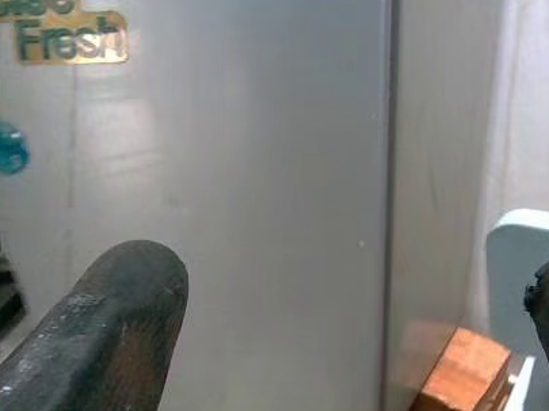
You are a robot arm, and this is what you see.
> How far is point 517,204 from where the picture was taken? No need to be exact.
0.83 metres.
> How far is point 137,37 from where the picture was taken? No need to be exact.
0.46 metres.
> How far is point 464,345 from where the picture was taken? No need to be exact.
0.86 metres.
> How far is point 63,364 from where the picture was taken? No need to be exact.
0.06 metres.
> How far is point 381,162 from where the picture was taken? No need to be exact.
0.44 metres.
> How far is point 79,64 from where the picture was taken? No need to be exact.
0.49 metres.
